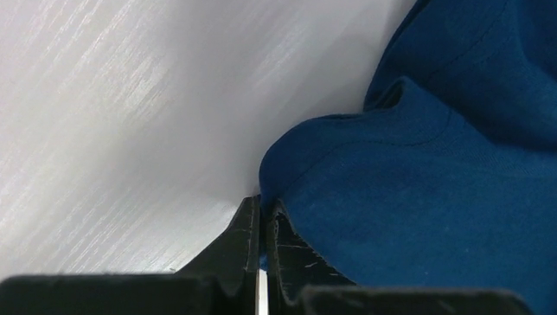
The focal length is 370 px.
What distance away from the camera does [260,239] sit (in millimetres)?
104

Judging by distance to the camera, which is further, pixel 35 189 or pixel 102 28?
pixel 35 189

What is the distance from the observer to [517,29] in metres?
0.129

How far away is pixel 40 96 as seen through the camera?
123 mm

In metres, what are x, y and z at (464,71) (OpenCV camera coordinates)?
(0.065, -0.030, 0.134)

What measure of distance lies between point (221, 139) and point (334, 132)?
0.042m

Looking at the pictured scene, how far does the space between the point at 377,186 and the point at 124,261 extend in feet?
0.365

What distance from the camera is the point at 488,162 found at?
14.8 cm

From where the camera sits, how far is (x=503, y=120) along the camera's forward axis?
14.2cm

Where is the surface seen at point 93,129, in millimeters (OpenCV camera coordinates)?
(-66, -10, 130)

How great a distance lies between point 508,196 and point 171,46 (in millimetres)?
146

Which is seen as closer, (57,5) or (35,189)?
(57,5)

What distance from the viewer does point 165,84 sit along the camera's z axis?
12.7 centimetres

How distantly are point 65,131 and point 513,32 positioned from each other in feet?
0.519

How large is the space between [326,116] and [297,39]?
0.030m

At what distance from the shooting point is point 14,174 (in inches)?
5.26

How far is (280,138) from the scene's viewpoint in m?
0.141

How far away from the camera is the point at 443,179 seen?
151mm

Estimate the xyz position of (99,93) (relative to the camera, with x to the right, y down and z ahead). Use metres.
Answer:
(-0.062, -0.022, 0.125)

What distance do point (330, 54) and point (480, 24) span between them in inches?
1.98

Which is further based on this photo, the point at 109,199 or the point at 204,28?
the point at 109,199
